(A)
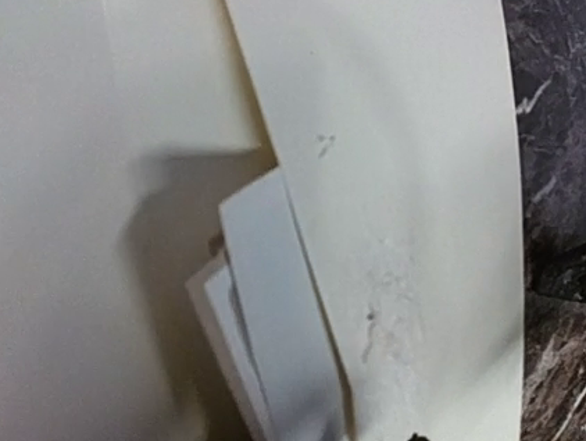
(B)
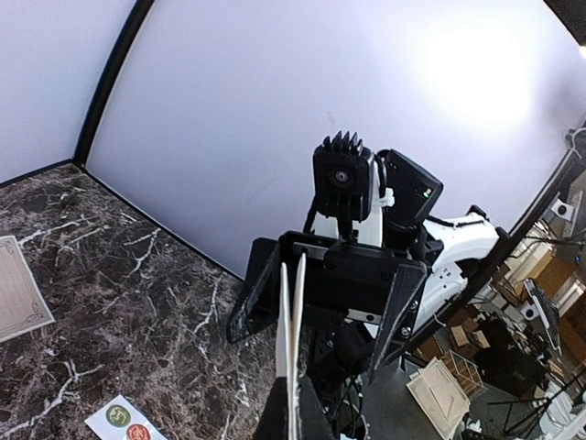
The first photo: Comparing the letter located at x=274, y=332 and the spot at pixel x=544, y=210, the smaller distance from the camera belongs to the letter located at x=274, y=332.
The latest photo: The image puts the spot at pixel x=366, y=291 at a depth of 22.1 centimeters.
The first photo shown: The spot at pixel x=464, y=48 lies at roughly 11.5 centimeters from the camera.
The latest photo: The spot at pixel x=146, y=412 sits 33.5 centimeters from the camera.
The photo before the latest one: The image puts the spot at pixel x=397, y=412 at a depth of 11.8 centimeters.
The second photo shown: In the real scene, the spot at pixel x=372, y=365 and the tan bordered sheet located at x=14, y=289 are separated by 48.0 centimeters, point to point.
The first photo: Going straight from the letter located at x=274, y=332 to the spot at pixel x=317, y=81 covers 4.9 centimeters.
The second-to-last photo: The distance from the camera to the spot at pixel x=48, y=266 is 7.0 centimeters.
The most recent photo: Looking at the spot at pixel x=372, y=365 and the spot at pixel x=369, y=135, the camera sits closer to the spot at pixel x=372, y=365.
